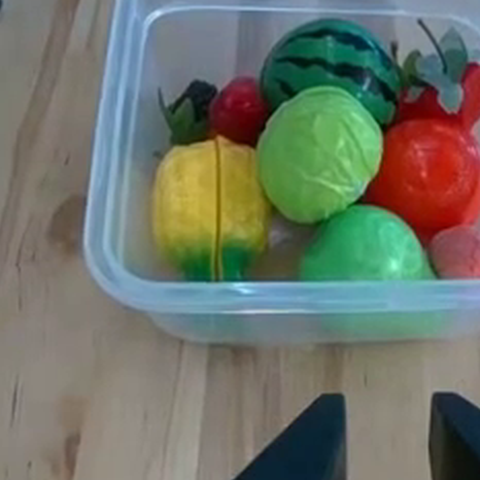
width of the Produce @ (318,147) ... 4.8 centimetres.
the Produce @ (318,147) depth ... 24.4 centimetres.
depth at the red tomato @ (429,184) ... 27.1 centimetres.
